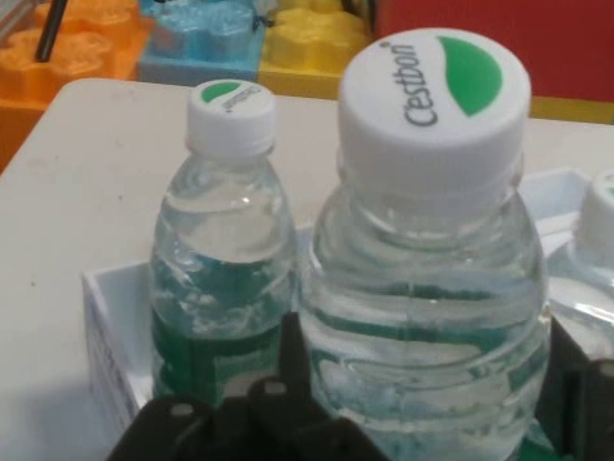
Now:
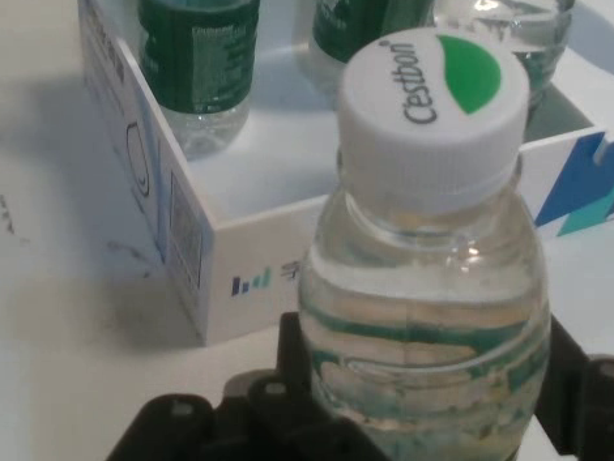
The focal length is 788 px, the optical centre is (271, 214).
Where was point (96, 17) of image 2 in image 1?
[104, 337]
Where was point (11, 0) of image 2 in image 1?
[13, 292]
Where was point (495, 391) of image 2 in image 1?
moved
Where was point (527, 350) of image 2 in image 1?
moved
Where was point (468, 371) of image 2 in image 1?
moved
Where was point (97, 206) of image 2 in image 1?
out of view
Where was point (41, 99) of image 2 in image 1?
[40, 417]
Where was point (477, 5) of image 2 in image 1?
hidden
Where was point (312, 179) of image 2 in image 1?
out of view
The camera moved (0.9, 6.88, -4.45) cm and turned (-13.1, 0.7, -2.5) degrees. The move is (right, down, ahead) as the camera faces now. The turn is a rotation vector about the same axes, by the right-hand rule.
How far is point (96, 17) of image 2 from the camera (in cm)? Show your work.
Match in image 1: (104, 337)
Lens distortion: small
With the camera's turn undone = (104, 337) rotated by (13.1, -0.7, 2.5) degrees = (94, 148)
Disparity in y = 148 - 17 = 131 px
Pixels from centre = 148 - 214 = -66 px
Depth = (focal length * move down - pixels from centre * move ahead) / disparity = (788 * 6.88 - (-66) * (-4.45)) / 131 = (5421.44 - 293.7) / 131 = 5127.74 / 131 = 39.1 cm
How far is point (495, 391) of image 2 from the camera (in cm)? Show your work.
Match in image 1: it moved, so can't triangulate
Depth ≈ 15.3 cm
